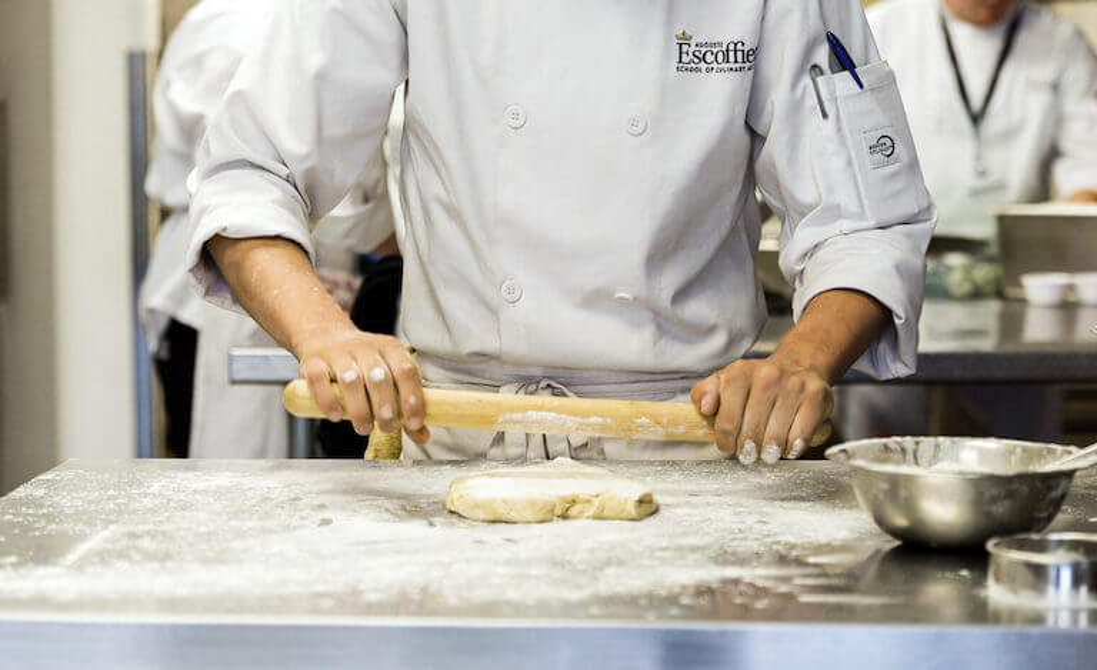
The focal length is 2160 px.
Compute the depth of the flattened dough in camera coordinates. (in m) Answer in JSON.
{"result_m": 1.77}

Give the true size of the small metal bowl at (x=956, y=486) along its longest axis. (in m) Answer in JSON.
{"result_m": 0.19}

Guess the length of the flattened dough. (in m) Answer in JSON.
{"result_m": 0.17}

Quick question, how long is the wooden rolling pin at (x=547, y=413) (m)? Answer in JSON.
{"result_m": 0.49}

Find the real distance, not the image one, between the wooden rolling pin at (x=547, y=413) and the small metal bowl at (x=956, y=486). (in m) Answer in JSON.
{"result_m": 0.42}

